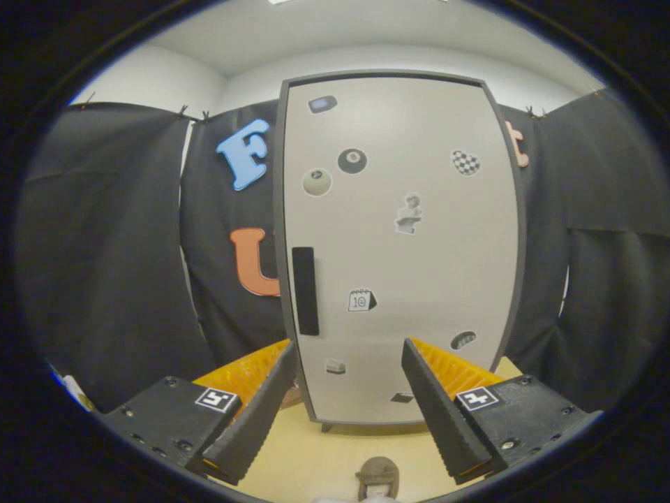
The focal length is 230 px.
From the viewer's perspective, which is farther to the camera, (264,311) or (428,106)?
(264,311)

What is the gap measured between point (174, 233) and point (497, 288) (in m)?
1.213

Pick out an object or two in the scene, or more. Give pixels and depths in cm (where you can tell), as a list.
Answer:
- shoe cabinet (400, 244): 29.8 cm
- brownish shoe (377, 476)

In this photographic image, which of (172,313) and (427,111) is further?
(172,313)

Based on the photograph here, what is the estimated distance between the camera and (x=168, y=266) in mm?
848

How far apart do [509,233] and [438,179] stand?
0.147 metres

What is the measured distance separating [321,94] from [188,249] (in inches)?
40.48

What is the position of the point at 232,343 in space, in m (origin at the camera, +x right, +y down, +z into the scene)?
(-0.548, 0.549, 0.999)

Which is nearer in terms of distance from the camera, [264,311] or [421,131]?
[421,131]

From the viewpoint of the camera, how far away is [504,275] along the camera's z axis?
0.276 meters

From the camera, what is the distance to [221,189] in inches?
38.13

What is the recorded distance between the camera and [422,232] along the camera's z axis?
29.0 cm

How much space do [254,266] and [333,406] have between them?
0.742 metres

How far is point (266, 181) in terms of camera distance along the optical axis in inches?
36.82

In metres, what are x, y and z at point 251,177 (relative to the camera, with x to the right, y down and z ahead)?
(-0.389, -0.391, 0.941)

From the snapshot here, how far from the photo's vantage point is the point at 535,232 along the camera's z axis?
0.774m

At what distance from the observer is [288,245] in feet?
1.066

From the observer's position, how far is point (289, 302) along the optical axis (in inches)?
13.41
